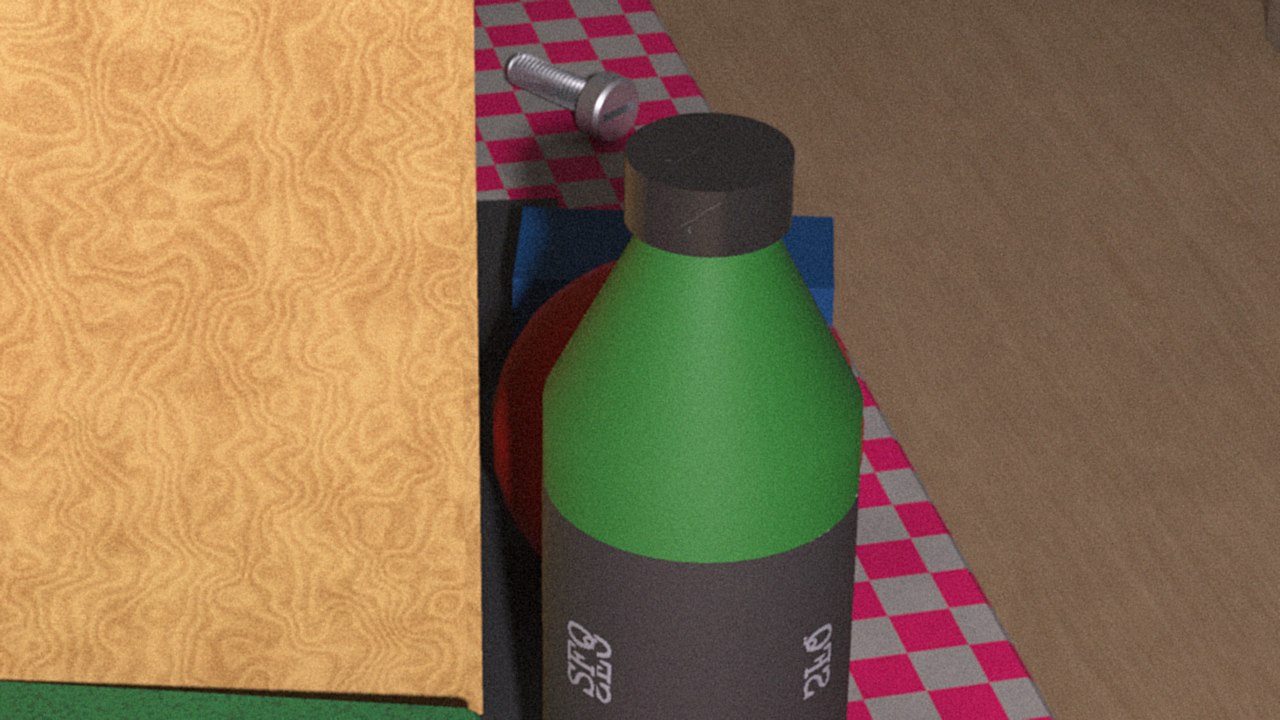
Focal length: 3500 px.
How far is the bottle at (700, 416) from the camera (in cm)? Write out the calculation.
Real size ≈ 5.8 cm
Edges: (543, 416), (862, 416)
Size in the image = 862 - 543 = 319 px
Depth = focal length · real size / size in the image = 3500 · 5.8 / 319 = 63.6 cm
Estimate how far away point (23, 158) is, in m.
0.66
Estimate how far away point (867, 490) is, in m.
0.83
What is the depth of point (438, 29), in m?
0.66
